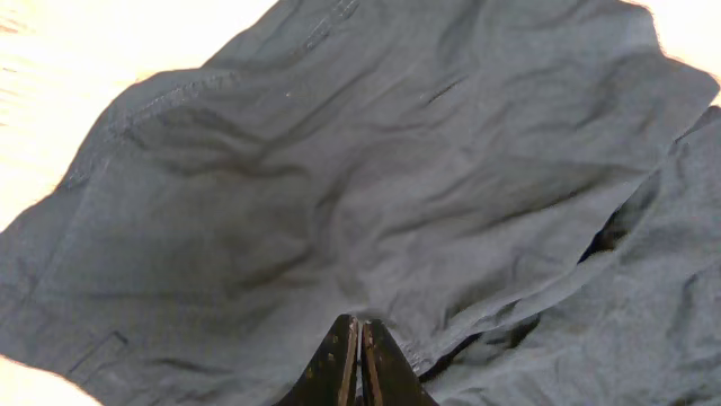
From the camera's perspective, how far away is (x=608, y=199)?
0.296 m

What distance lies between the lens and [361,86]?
10.41 inches

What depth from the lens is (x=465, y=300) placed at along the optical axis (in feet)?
0.960

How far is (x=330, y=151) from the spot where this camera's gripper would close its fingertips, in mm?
188

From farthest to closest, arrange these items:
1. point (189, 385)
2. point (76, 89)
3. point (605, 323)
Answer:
point (605, 323) → point (189, 385) → point (76, 89)

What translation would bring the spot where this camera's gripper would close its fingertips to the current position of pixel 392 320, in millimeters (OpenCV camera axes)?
(25, 59, 196)

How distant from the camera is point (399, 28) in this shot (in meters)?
0.262

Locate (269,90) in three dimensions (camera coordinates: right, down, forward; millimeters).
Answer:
(-65, -80, 257)

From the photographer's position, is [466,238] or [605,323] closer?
[466,238]

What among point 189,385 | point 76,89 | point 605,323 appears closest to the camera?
point 76,89

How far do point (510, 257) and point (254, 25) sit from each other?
25.9 cm

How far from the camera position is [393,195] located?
0.278 meters

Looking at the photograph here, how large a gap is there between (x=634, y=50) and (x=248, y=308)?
0.362 metres

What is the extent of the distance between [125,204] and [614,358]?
1.361 feet

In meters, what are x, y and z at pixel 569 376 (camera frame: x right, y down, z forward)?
(0.180, 0.149, 0.315)

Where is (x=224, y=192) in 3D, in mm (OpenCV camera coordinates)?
(-99, -9, 262)

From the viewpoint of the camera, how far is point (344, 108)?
0.265 metres

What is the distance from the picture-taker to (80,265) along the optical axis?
25.6cm

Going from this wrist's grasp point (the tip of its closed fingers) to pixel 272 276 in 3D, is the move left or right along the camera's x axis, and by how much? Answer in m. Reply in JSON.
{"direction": "left", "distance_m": 0.067}

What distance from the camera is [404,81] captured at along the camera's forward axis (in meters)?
0.268

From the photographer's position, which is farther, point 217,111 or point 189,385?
point 189,385

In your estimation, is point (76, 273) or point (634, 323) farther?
point (634, 323)

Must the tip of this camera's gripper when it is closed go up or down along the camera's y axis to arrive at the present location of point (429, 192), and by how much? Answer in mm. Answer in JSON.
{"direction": "up", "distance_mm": 43}

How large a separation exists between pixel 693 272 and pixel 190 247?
418mm

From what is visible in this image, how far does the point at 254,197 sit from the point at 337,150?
70 millimetres

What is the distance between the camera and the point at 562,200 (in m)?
0.293

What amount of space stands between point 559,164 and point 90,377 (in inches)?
15.51
